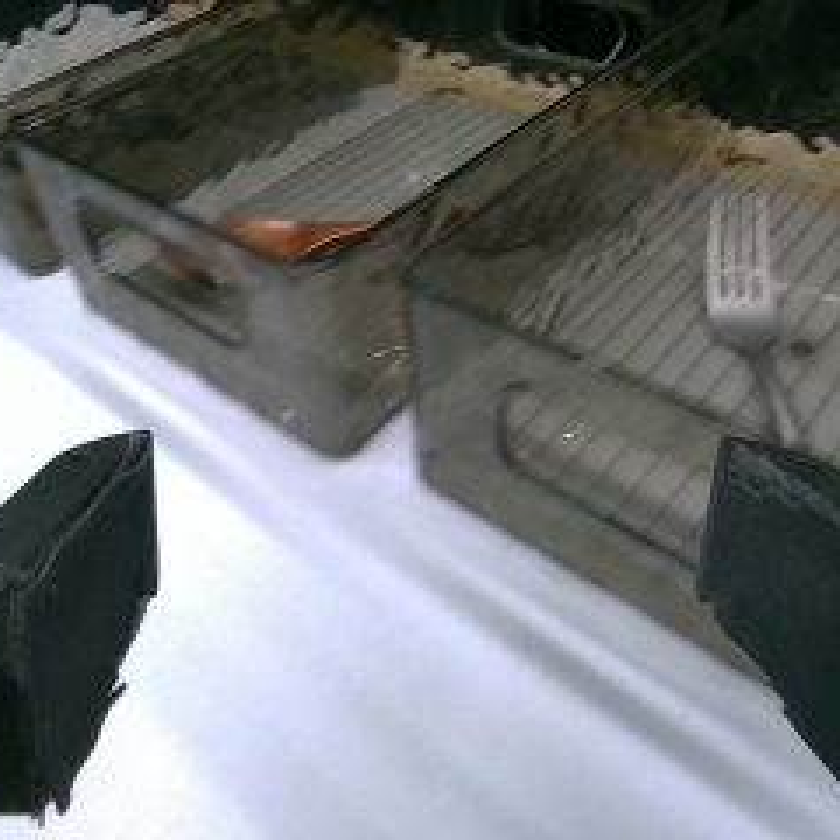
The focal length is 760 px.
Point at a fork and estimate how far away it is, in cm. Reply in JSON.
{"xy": [747, 299], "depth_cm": 27.4}
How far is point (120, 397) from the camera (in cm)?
27.7
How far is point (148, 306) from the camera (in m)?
0.269
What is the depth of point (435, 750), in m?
0.182
